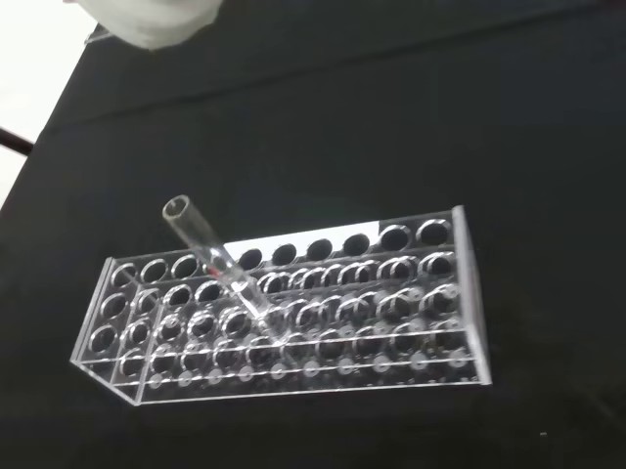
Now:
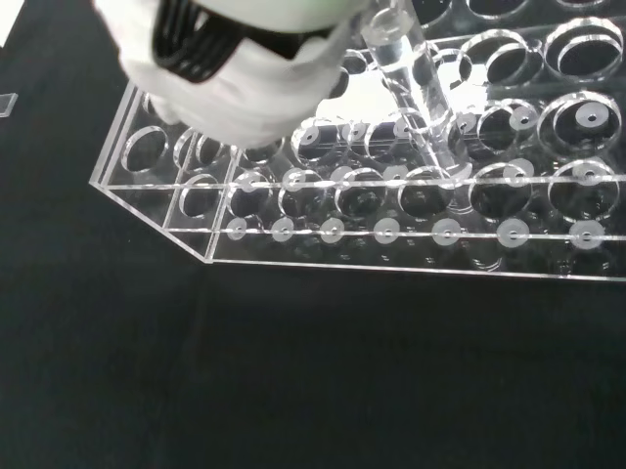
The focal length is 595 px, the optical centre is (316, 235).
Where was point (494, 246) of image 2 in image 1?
[303, 376]
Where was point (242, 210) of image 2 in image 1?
[159, 368]
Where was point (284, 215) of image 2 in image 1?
[185, 369]
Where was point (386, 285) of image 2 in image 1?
[247, 406]
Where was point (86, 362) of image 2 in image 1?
out of view
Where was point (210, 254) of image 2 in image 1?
[139, 399]
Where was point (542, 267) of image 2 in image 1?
[328, 385]
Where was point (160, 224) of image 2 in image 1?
[108, 382]
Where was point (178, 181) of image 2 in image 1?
[119, 355]
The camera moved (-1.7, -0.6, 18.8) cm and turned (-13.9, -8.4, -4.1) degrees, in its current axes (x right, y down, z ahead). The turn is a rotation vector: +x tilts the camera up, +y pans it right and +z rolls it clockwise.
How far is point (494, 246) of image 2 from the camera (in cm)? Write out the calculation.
Match in image 1: (303, 376)
Lens distortion: small
Without the rotation = (303, 376) rotated by (13.9, 8.4, 4.1) degrees = (385, 231)
Disparity in x = 385 - 494 = -109 px
Pixels from centre = 385 - 316 = 69 px
Depth = (focal length * move right - pixels from centre * move ahead) / disparity = (595 * (-1.7) - 69 * 18.8) / (-109) = (-1011.5 - 1297.2) / (-109) = -2308.7 / (-109) = 21.2 cm
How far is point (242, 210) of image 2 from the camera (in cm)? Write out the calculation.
Match in image 1: (159, 368)
Lens distortion: small
Without the rotation = (159, 368) rotated by (13.9, 8.4, 4.1) degrees = (249, 212)
Disparity in x = 249 - 242 = 7 px, too small to triangulate
Estimated depth ≈ 26.4 cm
